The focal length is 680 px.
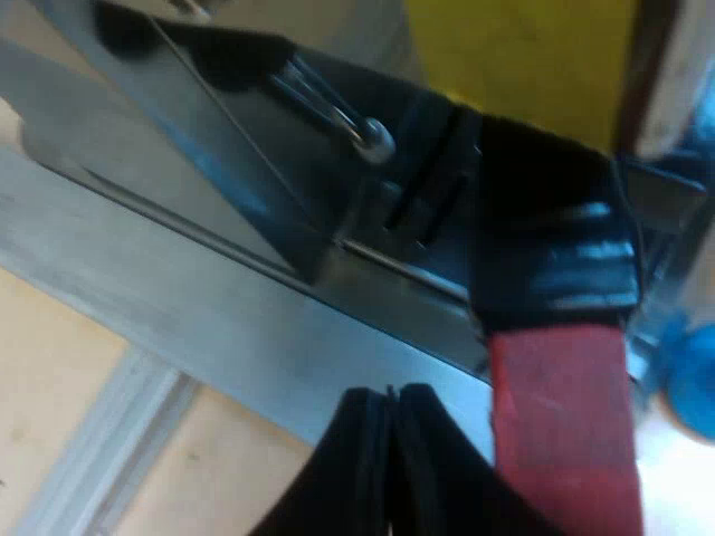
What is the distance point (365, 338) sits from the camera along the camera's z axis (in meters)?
0.26

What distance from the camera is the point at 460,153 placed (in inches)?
10.56

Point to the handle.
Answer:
[559,370]

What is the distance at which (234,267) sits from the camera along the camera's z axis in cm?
28.4

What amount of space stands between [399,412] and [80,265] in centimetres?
24.1

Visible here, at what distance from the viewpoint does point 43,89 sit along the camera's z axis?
21.3 cm

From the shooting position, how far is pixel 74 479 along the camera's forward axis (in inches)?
11.86

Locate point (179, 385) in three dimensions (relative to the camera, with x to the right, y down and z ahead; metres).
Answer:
(-0.086, 0.046, 0.314)

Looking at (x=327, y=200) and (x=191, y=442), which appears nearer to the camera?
(x=327, y=200)

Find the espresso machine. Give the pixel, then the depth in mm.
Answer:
[223, 318], 278 mm

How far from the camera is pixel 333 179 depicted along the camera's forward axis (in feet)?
0.82

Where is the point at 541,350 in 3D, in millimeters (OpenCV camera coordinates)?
(25, 9, 97)

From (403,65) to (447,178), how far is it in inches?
7.35

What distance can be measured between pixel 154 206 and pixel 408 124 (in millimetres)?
113

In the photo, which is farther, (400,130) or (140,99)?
(400,130)

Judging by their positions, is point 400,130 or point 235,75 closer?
point 235,75

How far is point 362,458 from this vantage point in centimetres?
8.9

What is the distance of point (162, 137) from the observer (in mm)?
186

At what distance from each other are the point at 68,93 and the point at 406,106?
128 mm
